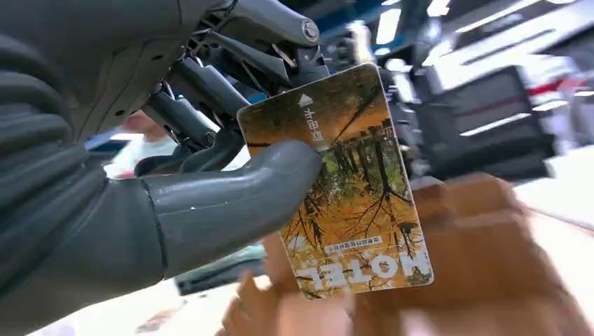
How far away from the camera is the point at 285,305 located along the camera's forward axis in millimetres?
280

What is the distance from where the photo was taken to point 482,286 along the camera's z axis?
0.737ft

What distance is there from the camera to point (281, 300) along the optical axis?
0.947ft

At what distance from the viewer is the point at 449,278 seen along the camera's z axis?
0.232m

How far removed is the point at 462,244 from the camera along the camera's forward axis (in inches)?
8.87

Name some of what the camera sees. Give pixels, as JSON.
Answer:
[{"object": "yellow hotel card", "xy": [349, 190]}]

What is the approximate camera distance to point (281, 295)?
0.963 feet

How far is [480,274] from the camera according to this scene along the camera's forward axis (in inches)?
8.83

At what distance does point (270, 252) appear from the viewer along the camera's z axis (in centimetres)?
29.5
